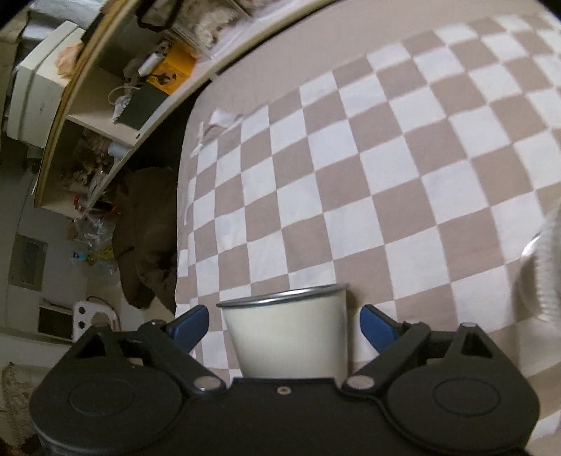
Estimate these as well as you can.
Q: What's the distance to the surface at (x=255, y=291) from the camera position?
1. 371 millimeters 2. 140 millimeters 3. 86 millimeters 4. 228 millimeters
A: 4
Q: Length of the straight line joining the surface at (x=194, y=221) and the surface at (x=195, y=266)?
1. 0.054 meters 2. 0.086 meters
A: 1
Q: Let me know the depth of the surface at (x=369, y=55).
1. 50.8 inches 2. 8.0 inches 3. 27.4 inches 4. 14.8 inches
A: 2
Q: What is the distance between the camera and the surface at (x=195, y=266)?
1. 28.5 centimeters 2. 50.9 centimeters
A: 1
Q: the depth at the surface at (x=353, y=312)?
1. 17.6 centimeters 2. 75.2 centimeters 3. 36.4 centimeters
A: 1
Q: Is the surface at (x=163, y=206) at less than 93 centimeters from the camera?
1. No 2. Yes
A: 2
